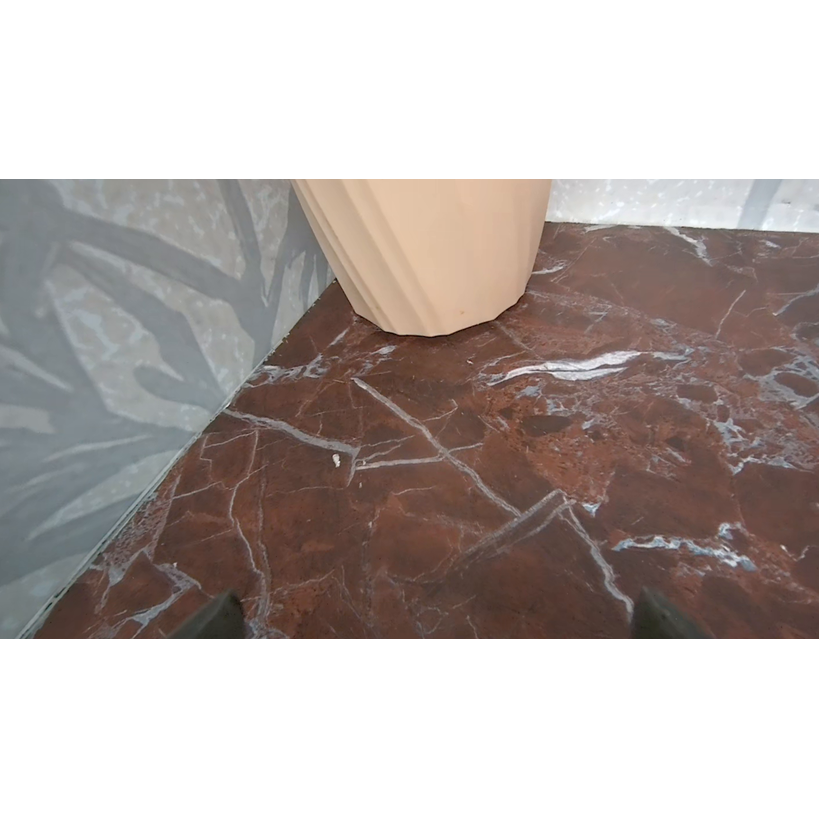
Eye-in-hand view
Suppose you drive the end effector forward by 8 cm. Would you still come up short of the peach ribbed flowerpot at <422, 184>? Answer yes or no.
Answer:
yes
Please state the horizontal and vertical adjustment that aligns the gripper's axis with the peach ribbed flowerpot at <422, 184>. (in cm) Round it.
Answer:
1 to the left, 9 up
